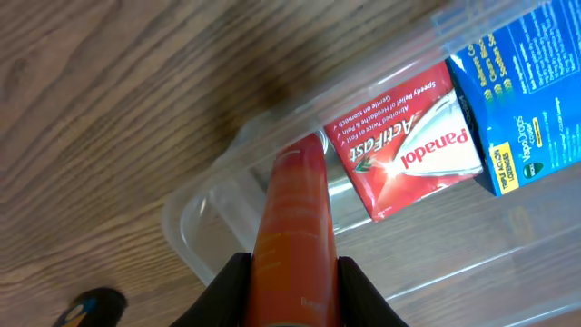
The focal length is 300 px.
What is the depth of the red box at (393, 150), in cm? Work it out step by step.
Real span ≈ 6.9 cm
Edges: (347, 174), (463, 116)
Span in the image = √((463 − 347)² + (174 − 116)²) = 130 px
Distance = focal length × real span ÷ span in the image = 300 × 6.9 ÷ 130 = 15.9 cm
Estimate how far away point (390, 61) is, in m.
0.171
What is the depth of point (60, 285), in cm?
25.7
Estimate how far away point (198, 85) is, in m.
0.184
